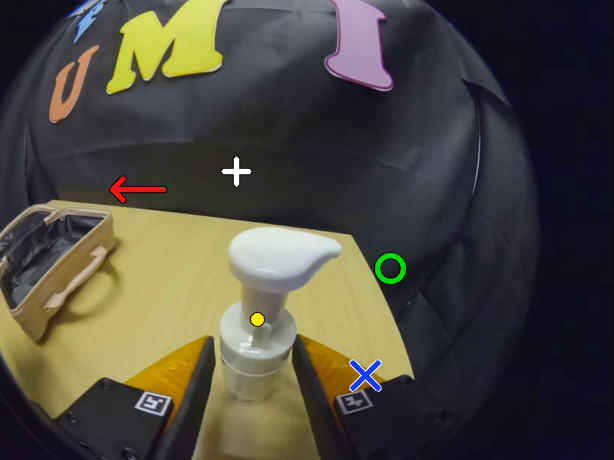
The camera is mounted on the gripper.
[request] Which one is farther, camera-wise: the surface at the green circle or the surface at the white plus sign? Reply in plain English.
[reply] That's the surface at the green circle.
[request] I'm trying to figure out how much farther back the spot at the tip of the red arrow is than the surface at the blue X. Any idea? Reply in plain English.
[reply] The spot at the tip of the red arrow is 433 mm farther back.
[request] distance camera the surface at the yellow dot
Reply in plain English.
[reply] 109 mm.
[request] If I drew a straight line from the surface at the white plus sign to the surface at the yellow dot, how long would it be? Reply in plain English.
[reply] The distance is about 525 mm.
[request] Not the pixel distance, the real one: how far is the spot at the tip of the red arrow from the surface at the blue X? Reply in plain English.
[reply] approx 759 mm
